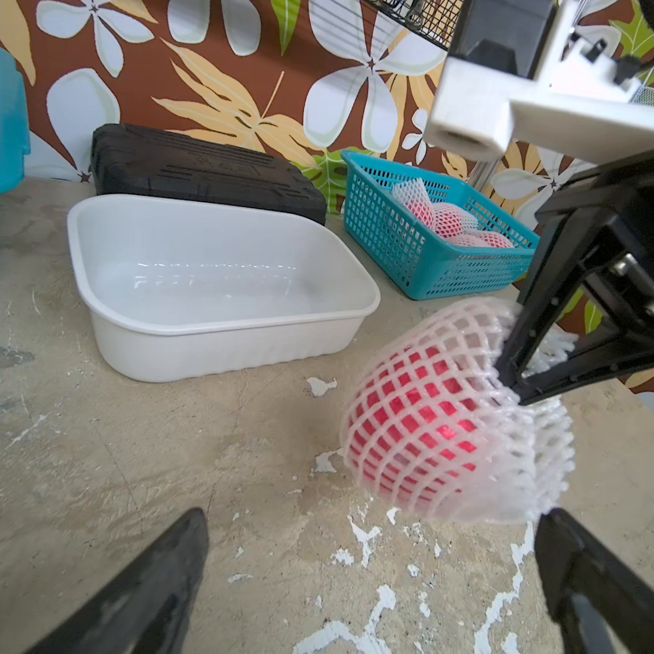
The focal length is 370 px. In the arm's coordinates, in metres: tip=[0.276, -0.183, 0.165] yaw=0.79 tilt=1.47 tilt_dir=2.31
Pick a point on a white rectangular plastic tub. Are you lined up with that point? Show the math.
White rectangular plastic tub: at (212, 287)
Where the gripper would land, going straight down: below the image
Gap right in the image ≈ -0.118 m
Gap up in the image ≈ 0.275 m
Image right, in the arm's axes = (cos(yaw), sin(yaw)) = (cos(0.79), sin(0.79)) = (0.704, 0.710)
Image up, in the arm's axes = (-sin(yaw), cos(yaw)) = (-0.710, 0.704)
Move = gap right × image right + gap up × image up = -0.118 × (0.704, 0.710) + 0.275 × (-0.710, 0.704) = (-0.278, 0.110) m
New position = tip + move = (0.276, -0.183) + (-0.278, 0.110) = (-0.002, -0.073) m
Length of the move = √((-0.278)² + 0.110²) = 0.299 m
Lined up (within 0.02 m)? 0.299 ≥ 0.02, so no
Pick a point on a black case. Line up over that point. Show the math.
Black case: at (144, 162)
Where the gripper would land, going straight down: below the image
Gap right in the image ≈ -0.216 m
Gap up in the image ≈ 0.333 m
Image right, in the arm's axes = (cos(yaw), sin(yaw)) = (cos(0.79), sin(0.79)) = (0.704, 0.710)
Image up, in the arm's axes = (-sin(yaw), cos(yaw)) = (-0.710, 0.704)
Move = gap right × image right + gap up × image up = -0.216 × (0.704, 0.710) + 0.333 × (-0.710, 0.704) = (-0.388, 0.081) m
New position = tip + move = (0.276, -0.183) + (-0.388, 0.081) = (-0.112, -0.102) m
Length of the move = √((-0.388)² + 0.081²) = 0.396 m
Lined up before moving (within 0.02 m)? 0.396 ≥ 0.02, so no
